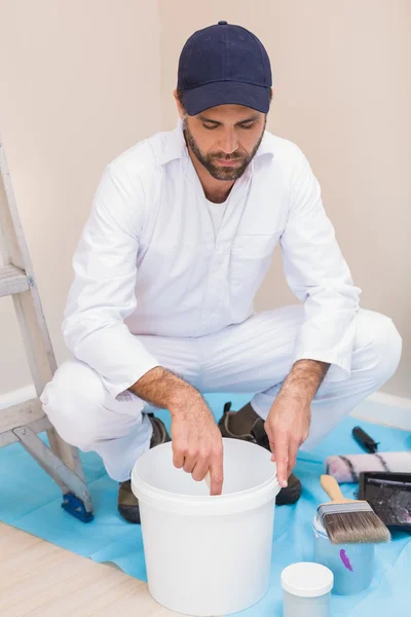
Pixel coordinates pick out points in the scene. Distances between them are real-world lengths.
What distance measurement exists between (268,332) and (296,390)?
14.2 inches

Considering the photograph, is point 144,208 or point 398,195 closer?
point 144,208

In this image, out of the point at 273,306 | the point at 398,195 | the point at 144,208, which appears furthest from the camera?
the point at 273,306

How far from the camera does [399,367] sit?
2.21 metres

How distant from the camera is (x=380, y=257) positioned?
2.16 meters

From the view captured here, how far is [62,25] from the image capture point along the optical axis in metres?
2.20

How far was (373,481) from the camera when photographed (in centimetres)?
173

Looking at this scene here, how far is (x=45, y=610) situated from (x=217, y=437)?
47 cm

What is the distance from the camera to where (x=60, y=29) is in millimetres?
2195

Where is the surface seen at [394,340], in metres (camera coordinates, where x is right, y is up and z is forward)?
(0.44, -0.08, 1.79)

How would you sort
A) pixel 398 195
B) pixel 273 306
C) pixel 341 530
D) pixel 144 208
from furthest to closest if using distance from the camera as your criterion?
1. pixel 273 306
2. pixel 398 195
3. pixel 144 208
4. pixel 341 530

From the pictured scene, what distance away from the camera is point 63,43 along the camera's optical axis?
221cm

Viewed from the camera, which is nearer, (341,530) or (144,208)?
(341,530)

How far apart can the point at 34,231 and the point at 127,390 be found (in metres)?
0.89

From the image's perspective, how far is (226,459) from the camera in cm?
155

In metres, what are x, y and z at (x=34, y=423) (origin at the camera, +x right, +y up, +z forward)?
(-0.38, -0.25, 1.70)

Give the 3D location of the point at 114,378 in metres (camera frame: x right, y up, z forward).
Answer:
(-0.18, -0.14, 1.49)

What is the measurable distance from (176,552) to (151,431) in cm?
47

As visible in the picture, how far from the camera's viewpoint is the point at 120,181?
5.25ft

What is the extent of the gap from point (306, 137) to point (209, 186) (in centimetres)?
69

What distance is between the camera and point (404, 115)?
2.02 metres

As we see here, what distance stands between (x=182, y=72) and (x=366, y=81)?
0.73m
